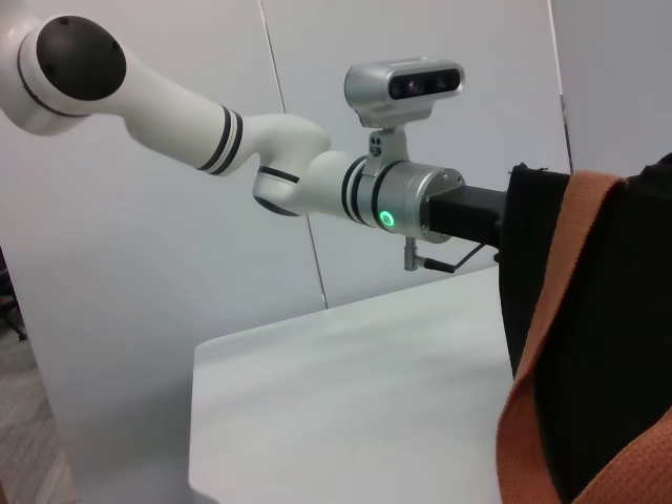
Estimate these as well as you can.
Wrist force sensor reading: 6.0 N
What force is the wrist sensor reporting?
The wrist force sensor is reporting 6.0 N.
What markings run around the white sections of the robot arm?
The white sections of the arm have dark bands running around them.
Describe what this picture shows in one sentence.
A white robot arm with a camera mounted near its end reaches over a white table, next to black and orange fabric on the right.
Estimate how far from the lens the point seen at column 620, row 316 is. In millimeters, please. No need to be exact. Answer in JSON.
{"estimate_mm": 317}
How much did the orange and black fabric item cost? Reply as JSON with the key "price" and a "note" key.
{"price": null, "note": "The price can't be told from the photo."}
